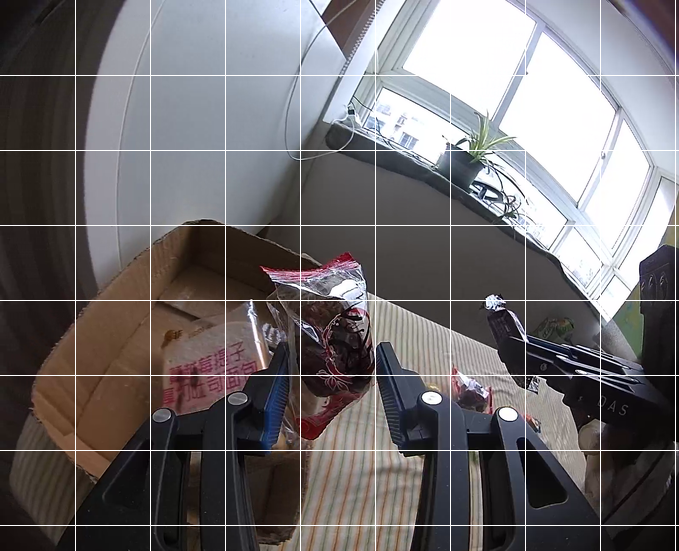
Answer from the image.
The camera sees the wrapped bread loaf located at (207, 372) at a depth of 148 mm.
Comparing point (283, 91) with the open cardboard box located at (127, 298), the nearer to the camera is the open cardboard box located at (127, 298).
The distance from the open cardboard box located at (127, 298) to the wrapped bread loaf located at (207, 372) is 102 mm.
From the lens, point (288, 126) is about 467 mm away.
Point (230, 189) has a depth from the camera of 381 mm.
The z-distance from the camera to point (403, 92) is 1110 mm.
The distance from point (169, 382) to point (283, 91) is 443 mm.
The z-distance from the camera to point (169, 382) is 139 mm.
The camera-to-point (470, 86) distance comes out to 1006 mm.
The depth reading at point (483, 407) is 273 mm.
